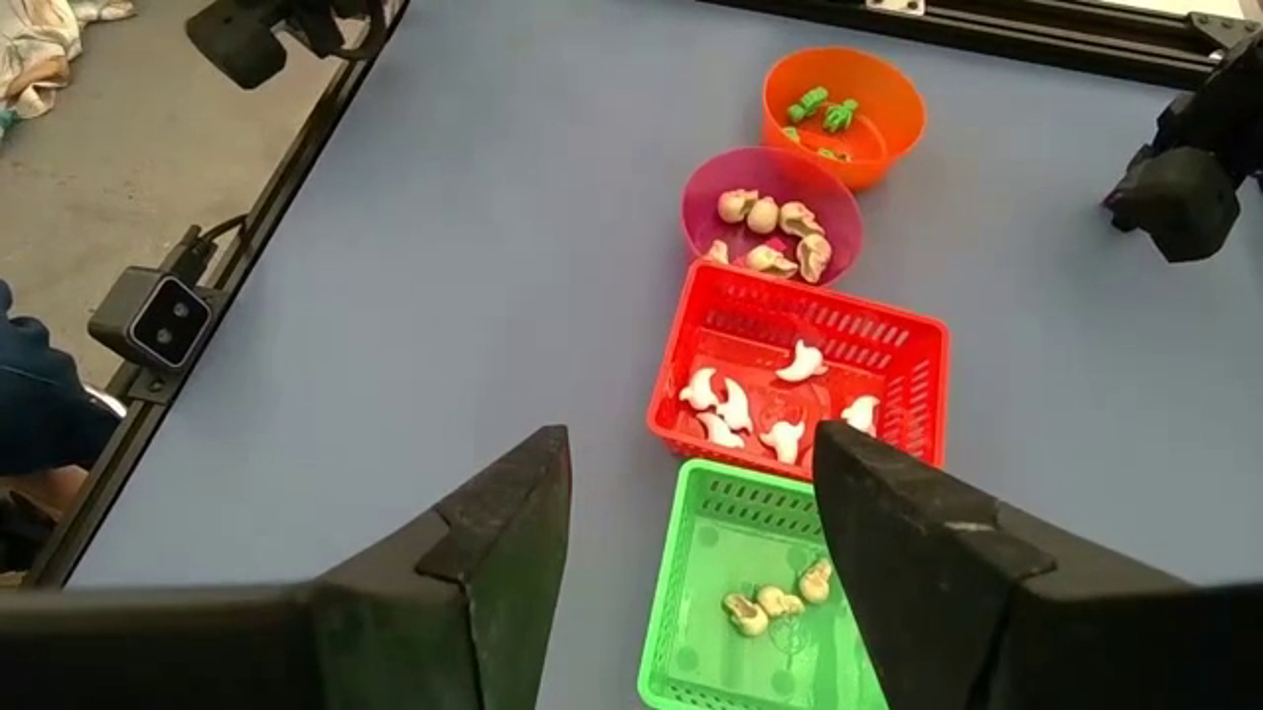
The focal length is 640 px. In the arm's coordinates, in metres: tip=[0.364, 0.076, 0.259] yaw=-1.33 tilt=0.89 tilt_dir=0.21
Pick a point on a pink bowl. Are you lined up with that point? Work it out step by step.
Pink bowl: at (770, 170)
Going straight down, the gripper lands at: (634, 643)
Gap right in the picture ≈ 0.094 m
Gap up in the picture ≈ 0.297 m
Picture right, in the arm's axes = (cos(yaw), sin(yaw)) = (cos(-1.33), sin(-1.33)) = (0.238, -0.971)
Picture up, in the arm's axes = (-sin(yaw), cos(yaw)) = (0.971, 0.238)
Move = gap right · picture right + gap up · picture up = 0.094 · (0.238, -0.971) + 0.297 · (0.971, 0.238) = (0.311, -0.021) m
Target = tip + move = (0.364, 0.076) + (0.311, -0.021) = (0.675, 0.055) m
Length of the move = √(0.311² + (-0.021)²) = 0.312 m
Lined up (within 0.02 m)? 0.312 ≥ 0.02, so no
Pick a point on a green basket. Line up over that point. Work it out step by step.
Green basket: at (742, 545)
Going straight down, the gripper lands at: (634, 643)
Gap right in the picture ≈ 0.061 m
Gap up in the picture ≈ 0.050 m
Picture right, in the arm's axes = (cos(yaw), sin(yaw)) = (cos(-1.33), sin(-1.33)) = (0.238, -0.971)
Picture up, in the arm's axes = (-sin(yaw), cos(yaw)) = (0.971, 0.238)
Move = gap right · picture right + gap up · picture up = 0.061 · (0.238, -0.971) + 0.050 · (0.971, 0.238) = (0.063, -0.047) m
Target = tip + move = (0.364, 0.076) + (0.063, -0.047) = (0.427, 0.029) m
Length of the move = √(0.063² + (-0.047)²) = 0.079 m
Lined up to begin with (within 0.02 m)? 0.079 ≥ 0.02, so no
